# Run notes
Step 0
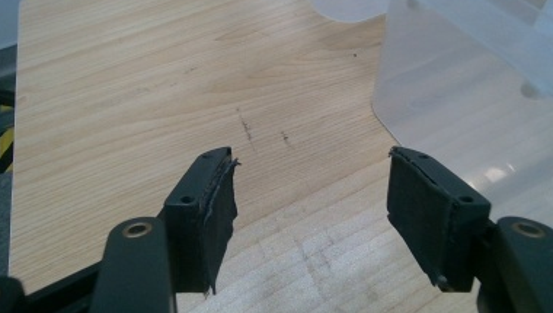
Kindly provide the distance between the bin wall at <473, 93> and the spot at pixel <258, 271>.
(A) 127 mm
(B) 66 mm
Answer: (A) 127 mm
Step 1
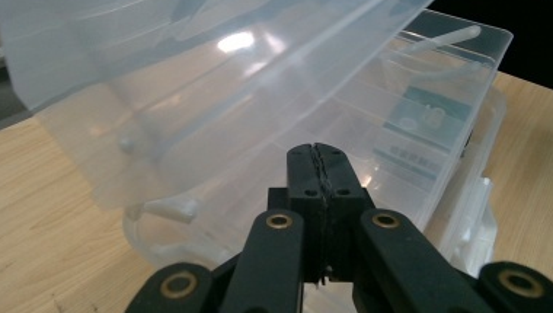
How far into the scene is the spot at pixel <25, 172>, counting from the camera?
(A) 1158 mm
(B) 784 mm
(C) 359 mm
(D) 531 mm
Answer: (C) 359 mm
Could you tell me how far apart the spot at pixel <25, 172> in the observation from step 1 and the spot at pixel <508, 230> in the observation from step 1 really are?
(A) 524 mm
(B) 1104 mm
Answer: (A) 524 mm
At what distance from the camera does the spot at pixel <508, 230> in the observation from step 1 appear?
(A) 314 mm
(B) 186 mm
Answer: (A) 314 mm
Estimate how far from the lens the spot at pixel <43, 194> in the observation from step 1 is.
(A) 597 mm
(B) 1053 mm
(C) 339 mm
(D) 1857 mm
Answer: (C) 339 mm
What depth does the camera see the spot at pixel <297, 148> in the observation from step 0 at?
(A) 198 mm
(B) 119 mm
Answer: (A) 198 mm
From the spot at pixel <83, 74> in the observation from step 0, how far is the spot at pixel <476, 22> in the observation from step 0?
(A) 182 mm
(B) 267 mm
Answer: (B) 267 mm
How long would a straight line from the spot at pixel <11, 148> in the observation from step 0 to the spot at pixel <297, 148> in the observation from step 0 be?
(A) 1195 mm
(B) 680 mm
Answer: (A) 1195 mm
